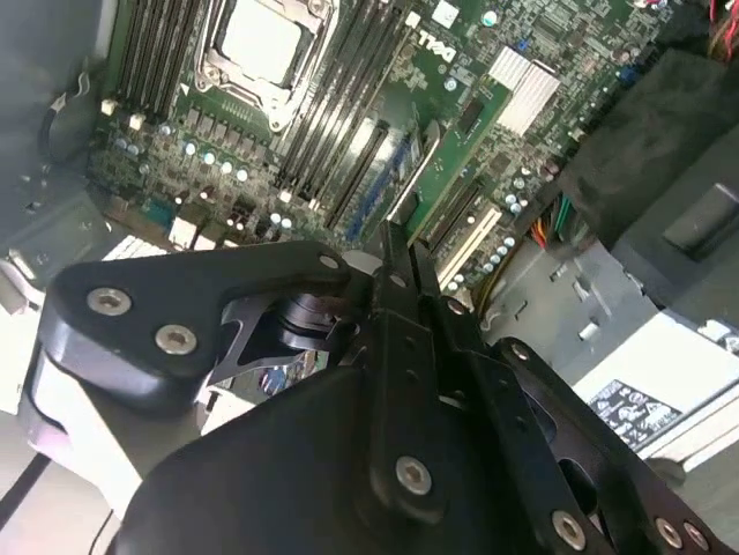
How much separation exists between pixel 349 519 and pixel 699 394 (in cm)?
25.8

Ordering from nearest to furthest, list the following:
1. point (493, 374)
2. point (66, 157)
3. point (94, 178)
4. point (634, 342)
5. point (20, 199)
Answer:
point (493, 374) < point (634, 342) < point (20, 199) < point (66, 157) < point (94, 178)

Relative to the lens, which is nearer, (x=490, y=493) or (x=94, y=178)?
(x=490, y=493)

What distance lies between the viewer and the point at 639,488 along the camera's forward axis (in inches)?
3.48

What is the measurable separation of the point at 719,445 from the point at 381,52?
1.837 ft

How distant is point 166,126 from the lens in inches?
12.77

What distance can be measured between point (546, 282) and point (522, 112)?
4.55 inches

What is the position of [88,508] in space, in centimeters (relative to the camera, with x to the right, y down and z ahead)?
(-90.3, 75.5, 145.9)

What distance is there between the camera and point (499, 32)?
0.286 meters

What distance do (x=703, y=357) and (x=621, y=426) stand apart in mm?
59

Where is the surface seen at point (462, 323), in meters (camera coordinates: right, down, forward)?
(0.026, 0.013, 0.126)

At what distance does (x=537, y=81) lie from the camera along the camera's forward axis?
0.957ft

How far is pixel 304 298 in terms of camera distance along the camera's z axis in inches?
4.52

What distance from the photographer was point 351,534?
61 mm

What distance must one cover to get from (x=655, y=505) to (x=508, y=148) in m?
0.278

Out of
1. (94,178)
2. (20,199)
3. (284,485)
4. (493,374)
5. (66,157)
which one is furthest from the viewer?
(94,178)

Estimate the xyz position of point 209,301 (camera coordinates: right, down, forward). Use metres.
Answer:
(-0.029, 0.005, 0.085)

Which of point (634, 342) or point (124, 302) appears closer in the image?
point (124, 302)

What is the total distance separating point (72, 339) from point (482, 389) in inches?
2.87

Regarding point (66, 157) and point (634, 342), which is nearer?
point (634, 342)

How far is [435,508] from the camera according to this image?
0.063 m

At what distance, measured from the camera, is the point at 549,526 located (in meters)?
0.065

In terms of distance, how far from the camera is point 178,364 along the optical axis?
7.1cm
